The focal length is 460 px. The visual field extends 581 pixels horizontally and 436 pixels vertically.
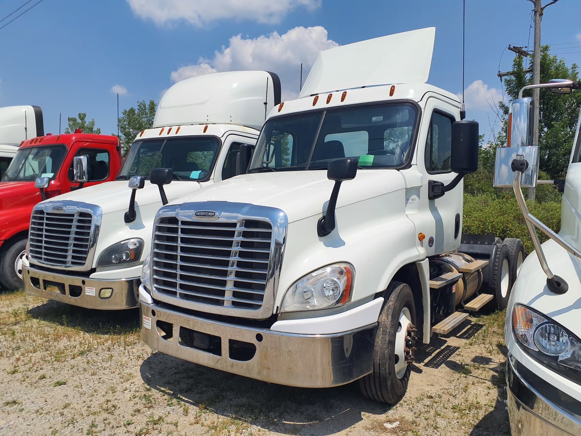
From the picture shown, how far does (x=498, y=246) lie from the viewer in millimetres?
6621

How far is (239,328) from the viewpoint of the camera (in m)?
3.23

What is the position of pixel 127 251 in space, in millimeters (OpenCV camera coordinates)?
(-1903, 386, 5402)

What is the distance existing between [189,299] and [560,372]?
2486 millimetres

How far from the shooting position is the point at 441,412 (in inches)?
146

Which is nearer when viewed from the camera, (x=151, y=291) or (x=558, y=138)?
(x=151, y=291)

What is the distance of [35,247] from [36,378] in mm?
2062

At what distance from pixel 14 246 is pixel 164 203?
13.1 feet

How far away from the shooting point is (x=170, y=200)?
607cm

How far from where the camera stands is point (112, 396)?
4047 millimetres

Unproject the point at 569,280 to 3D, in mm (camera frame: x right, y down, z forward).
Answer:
(1561, 348, 2596)

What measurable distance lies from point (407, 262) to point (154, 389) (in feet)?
8.21

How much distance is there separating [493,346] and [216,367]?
11.1 ft

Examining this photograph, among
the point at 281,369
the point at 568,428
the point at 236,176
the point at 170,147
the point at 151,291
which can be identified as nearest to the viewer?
the point at 568,428

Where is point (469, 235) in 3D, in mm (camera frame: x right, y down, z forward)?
(2678, 264, 6926)

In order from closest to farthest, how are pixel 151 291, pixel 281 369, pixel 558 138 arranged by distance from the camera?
pixel 281 369, pixel 151 291, pixel 558 138

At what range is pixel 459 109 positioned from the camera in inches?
213

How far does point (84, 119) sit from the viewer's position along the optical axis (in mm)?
31547

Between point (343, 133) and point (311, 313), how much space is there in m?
2.05

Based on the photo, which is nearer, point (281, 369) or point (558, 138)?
point (281, 369)

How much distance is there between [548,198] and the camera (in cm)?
1472

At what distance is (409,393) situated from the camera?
4047mm
